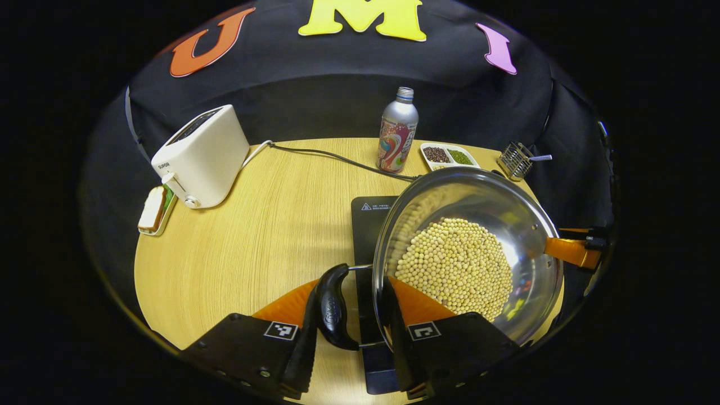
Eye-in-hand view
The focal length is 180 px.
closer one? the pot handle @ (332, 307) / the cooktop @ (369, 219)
the pot handle

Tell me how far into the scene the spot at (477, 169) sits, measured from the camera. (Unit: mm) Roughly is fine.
185 mm

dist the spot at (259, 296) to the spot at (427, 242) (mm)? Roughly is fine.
239 mm

